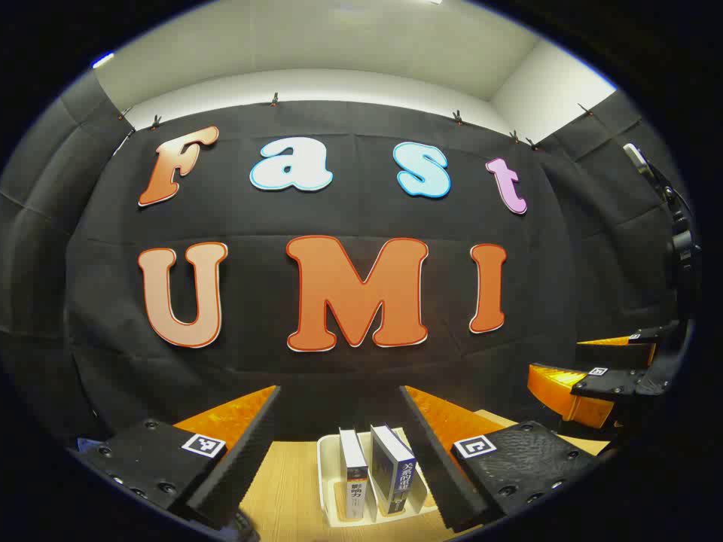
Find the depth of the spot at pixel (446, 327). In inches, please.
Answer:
About 27.6 in.
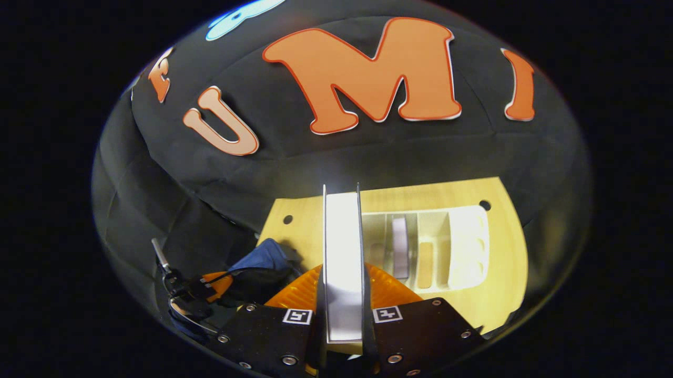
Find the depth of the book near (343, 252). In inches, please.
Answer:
About 5.6 in.
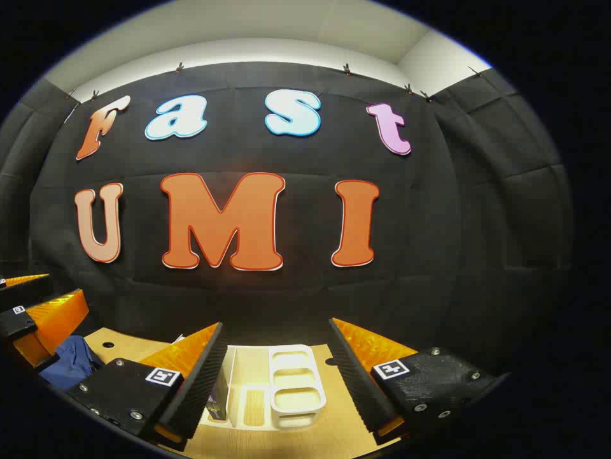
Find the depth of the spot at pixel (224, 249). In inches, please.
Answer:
About 20.2 in.
